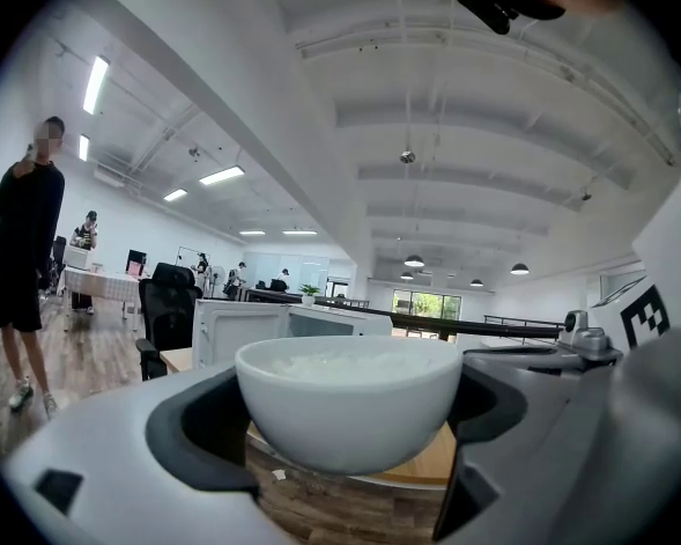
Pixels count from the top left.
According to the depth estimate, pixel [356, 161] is 3.2 m from the camera.
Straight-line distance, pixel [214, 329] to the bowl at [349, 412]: 0.5 m.
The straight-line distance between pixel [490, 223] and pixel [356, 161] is 3.8 m.
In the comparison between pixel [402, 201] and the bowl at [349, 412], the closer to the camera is the bowl at [349, 412].
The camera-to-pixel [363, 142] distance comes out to 2.6 m.
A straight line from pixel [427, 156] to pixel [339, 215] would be 1.9 m long.
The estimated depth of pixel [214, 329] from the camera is 0.4 m.
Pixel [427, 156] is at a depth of 2.6 m.
